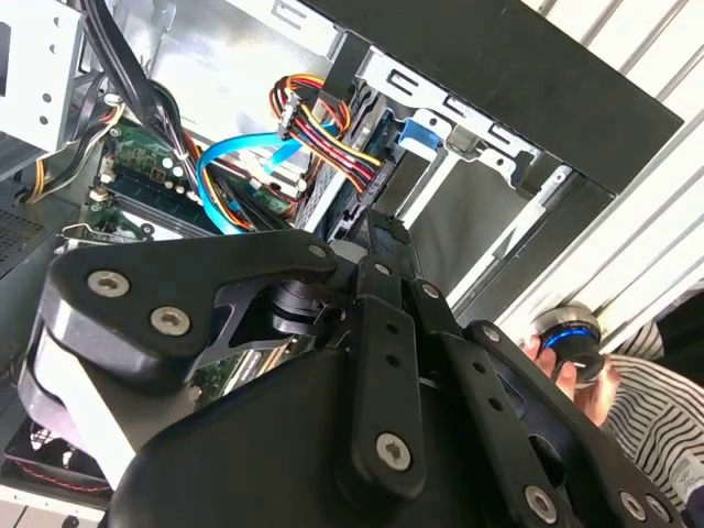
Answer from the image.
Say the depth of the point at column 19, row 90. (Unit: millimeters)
170 mm

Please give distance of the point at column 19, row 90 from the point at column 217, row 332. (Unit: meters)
0.152 m

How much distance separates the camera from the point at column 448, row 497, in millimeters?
69 mm

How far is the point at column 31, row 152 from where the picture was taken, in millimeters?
227 mm

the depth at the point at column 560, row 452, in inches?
3.8 in

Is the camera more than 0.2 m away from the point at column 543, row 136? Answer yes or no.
no

